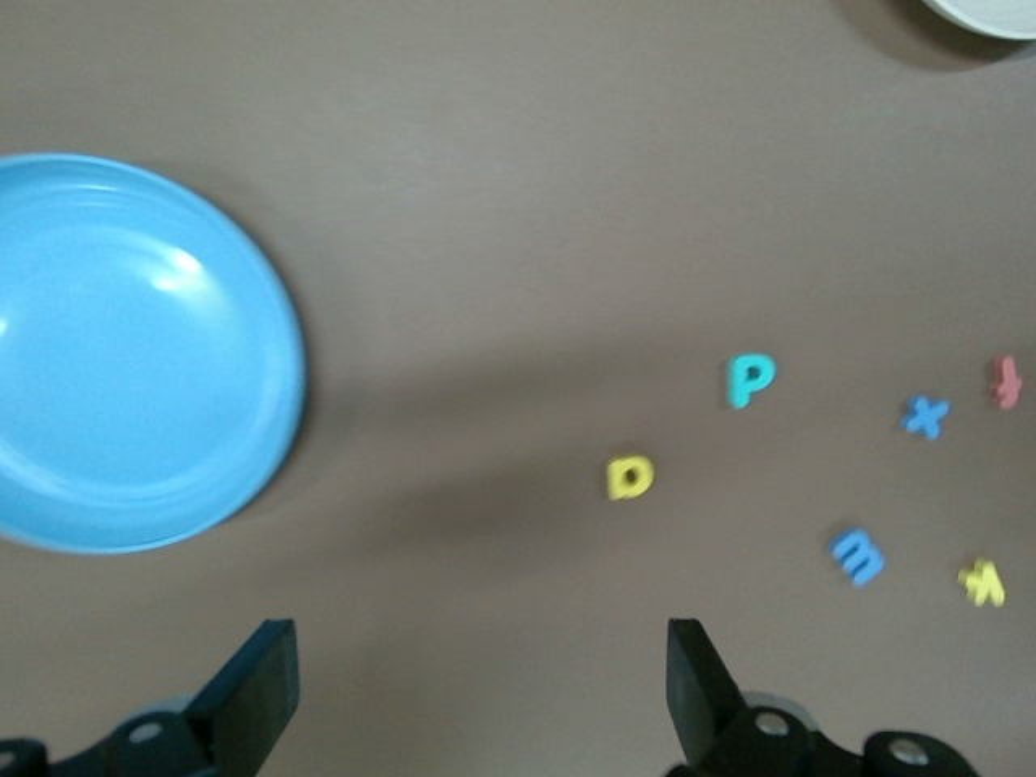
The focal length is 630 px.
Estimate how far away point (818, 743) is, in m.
0.101
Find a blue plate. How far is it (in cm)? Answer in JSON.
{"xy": [152, 365], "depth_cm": 32.9}
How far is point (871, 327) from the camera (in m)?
0.386
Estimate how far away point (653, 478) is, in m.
0.386
